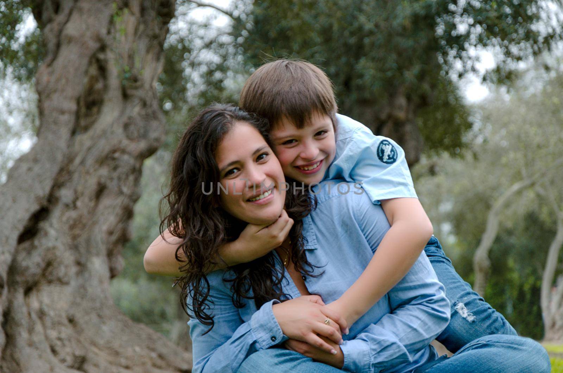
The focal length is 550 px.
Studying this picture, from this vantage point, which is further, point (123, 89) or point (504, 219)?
point (504, 219)

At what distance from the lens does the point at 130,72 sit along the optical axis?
215 inches

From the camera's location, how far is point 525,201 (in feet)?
62.6

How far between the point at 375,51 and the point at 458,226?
49.6 feet

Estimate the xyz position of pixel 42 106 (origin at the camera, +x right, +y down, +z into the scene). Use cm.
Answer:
(-221, -74, 507)

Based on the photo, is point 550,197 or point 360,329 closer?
point 360,329

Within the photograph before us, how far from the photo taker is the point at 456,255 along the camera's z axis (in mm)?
26453

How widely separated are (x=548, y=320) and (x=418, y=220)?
16827 mm

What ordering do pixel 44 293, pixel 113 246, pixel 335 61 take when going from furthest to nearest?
pixel 335 61
pixel 113 246
pixel 44 293

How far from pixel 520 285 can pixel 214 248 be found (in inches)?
841

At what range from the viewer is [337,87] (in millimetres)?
8695

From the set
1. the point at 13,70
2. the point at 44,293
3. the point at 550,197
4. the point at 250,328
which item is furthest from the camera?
the point at 550,197

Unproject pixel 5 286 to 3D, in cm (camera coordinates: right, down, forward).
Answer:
(-214, 77, 425)

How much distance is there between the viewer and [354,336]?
218 cm

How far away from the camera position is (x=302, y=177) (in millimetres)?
2420

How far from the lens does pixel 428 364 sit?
224cm

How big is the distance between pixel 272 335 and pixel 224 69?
321 inches

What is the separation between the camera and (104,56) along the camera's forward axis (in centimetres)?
531

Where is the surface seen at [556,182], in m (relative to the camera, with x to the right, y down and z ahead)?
(8.91, -0.13, 17.75)

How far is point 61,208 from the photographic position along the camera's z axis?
190 inches

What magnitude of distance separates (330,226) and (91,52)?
3.85 metres

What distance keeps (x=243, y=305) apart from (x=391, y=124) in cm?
726

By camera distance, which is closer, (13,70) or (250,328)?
(250,328)
